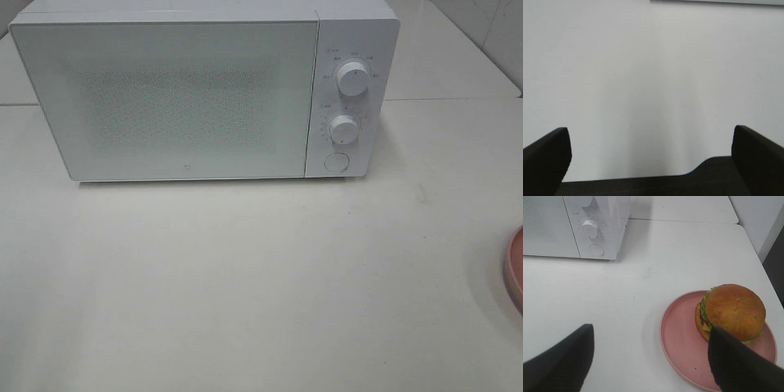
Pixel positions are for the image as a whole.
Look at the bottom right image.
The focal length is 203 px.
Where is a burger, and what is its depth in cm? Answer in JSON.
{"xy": [733, 312], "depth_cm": 32.1}
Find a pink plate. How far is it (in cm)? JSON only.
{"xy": [682, 338], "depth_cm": 38.7}
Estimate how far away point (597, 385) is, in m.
0.336
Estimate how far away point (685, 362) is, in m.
0.356
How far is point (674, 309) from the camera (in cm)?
42.3
